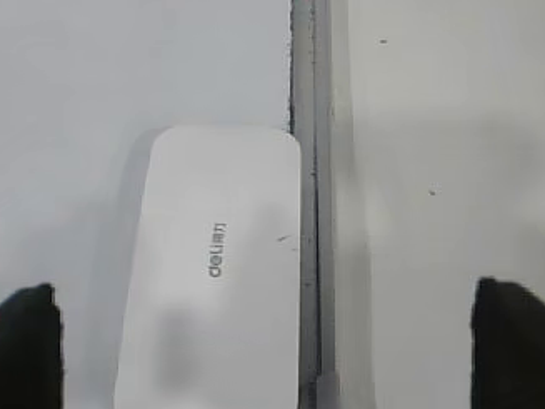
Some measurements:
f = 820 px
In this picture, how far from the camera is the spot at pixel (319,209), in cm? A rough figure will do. About 34 cm.
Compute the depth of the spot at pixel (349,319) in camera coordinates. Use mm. About 325 mm.
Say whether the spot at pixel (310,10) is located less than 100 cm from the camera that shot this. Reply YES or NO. YES.
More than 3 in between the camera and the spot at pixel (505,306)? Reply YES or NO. YES.
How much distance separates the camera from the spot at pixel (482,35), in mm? About 410 mm.
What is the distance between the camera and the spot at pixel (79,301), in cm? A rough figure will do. About 32 cm.
